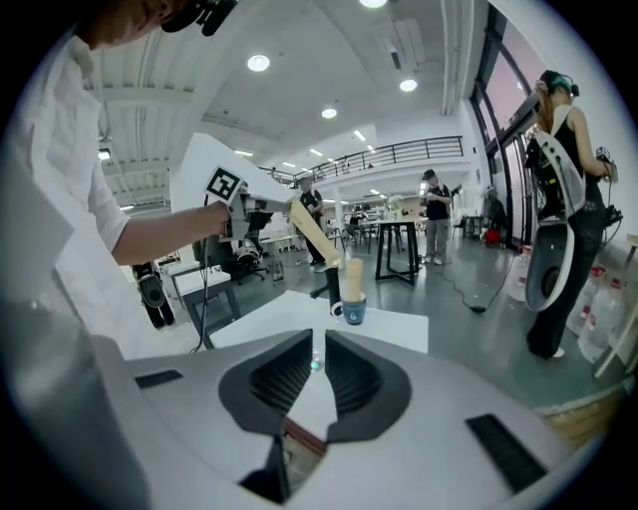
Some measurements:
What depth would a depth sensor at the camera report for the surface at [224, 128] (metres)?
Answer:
4.42 meters
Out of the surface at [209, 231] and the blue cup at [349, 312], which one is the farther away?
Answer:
the blue cup at [349, 312]
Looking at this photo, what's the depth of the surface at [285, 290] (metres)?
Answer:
1.99 meters
